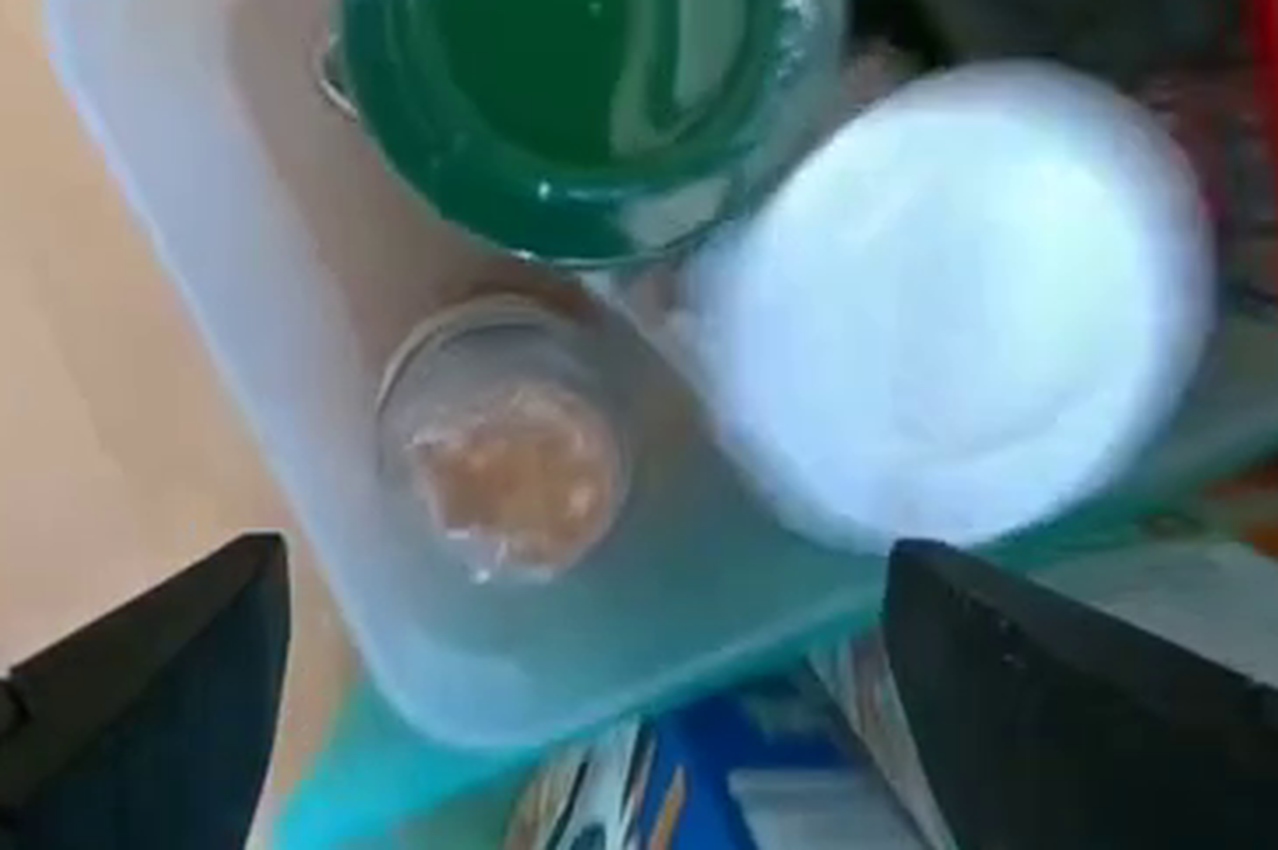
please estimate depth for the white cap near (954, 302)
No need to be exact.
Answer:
It's 10 centimeters away.
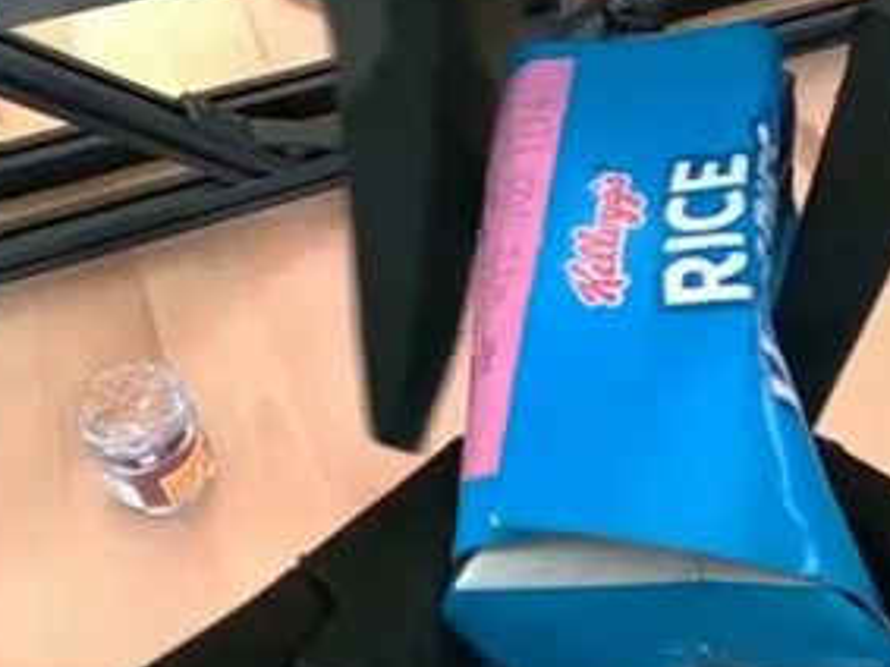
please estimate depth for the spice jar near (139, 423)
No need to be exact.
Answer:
It's 37 centimeters away.
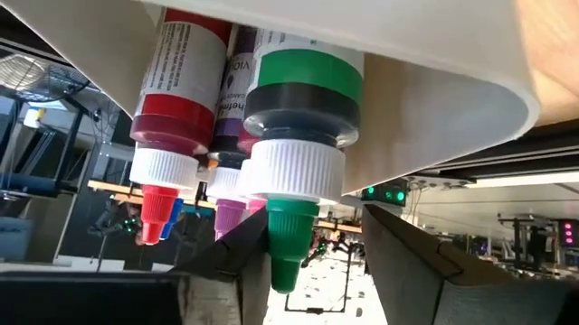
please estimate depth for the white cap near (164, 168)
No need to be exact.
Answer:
It's 12 centimeters away.
